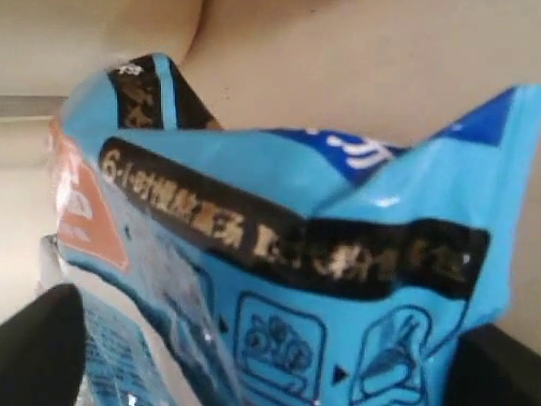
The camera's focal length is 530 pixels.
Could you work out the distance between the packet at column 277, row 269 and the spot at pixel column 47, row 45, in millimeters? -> about 131 millimeters
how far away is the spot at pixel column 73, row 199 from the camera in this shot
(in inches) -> about 4.6 inches
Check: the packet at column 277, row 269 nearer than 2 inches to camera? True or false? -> false
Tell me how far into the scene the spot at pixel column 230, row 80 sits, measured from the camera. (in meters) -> about 0.175 meters
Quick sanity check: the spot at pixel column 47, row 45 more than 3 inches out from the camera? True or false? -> true
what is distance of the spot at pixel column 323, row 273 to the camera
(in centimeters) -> about 7.5 centimeters
